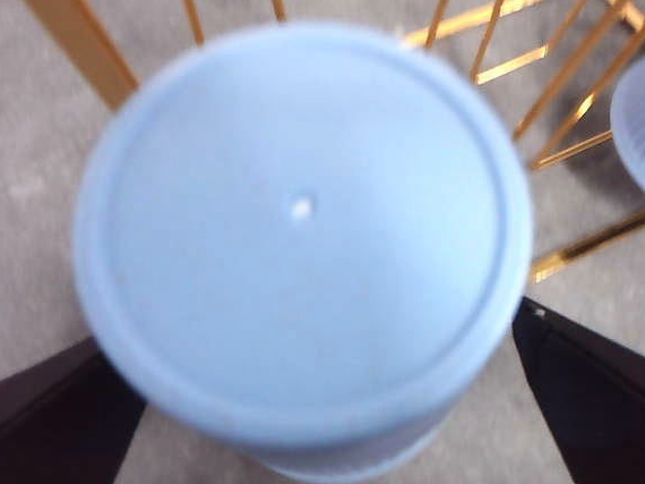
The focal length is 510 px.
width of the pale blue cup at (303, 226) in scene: 6.0cm
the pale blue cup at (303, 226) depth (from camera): 6.8cm
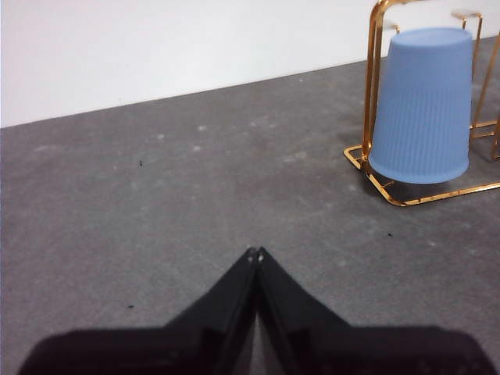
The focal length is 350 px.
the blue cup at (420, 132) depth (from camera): 27.6cm
